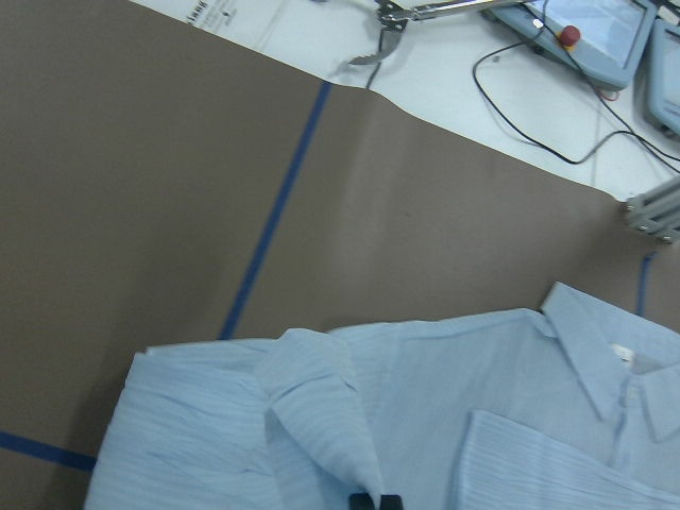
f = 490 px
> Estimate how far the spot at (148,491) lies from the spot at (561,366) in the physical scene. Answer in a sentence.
My estimate is 373 mm.
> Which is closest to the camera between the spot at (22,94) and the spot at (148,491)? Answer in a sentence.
It looks like the spot at (148,491) is nearer.
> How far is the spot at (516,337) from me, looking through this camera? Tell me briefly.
About 469 mm.
